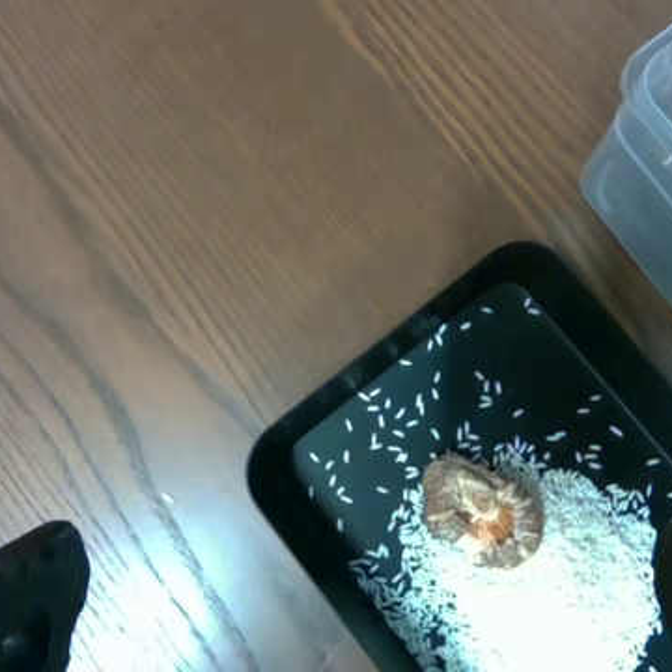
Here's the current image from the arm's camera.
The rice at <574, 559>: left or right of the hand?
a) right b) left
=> a
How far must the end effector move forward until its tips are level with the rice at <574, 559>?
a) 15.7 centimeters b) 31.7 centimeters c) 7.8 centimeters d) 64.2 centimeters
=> a
